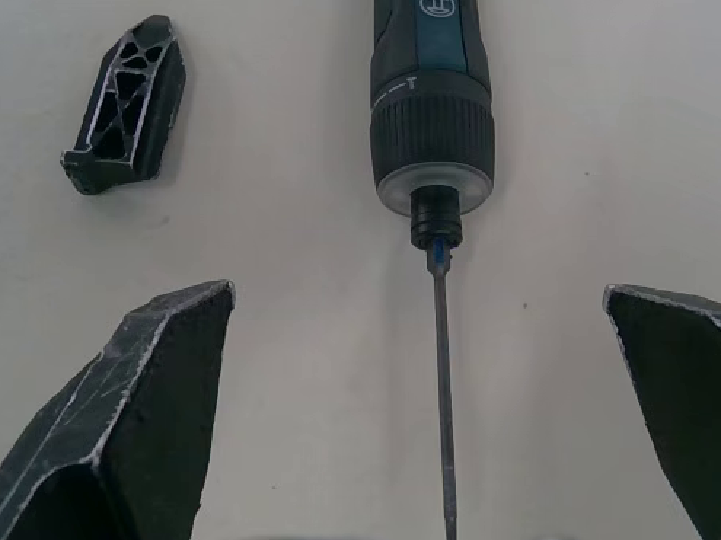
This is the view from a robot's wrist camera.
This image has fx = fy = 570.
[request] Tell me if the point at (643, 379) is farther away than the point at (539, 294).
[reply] Nope
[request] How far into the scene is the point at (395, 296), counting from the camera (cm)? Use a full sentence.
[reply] Seen from the camera, the point at (395, 296) lies at a depth of 16.6 cm.
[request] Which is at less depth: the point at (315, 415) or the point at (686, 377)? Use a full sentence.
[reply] In the depth comparison of the point at (315, 415) and the point at (686, 377), the closer one is the point at (686, 377).
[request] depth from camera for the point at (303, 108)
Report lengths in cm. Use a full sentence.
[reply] The distance between the lens and the point at (303, 108) is 18.9 cm.
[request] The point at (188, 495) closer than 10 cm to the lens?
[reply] Yep
